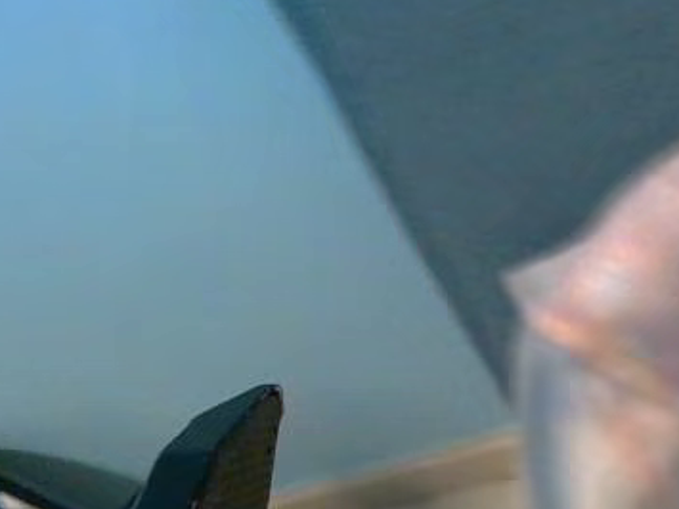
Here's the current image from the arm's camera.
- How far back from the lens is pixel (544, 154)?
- Approximately 11.4 inches.
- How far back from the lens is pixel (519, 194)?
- Approximately 11.7 inches.
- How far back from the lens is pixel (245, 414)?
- Approximately 3.8 inches.
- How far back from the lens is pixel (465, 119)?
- Approximately 11.2 inches.
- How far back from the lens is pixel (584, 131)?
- Approximately 11.1 inches.
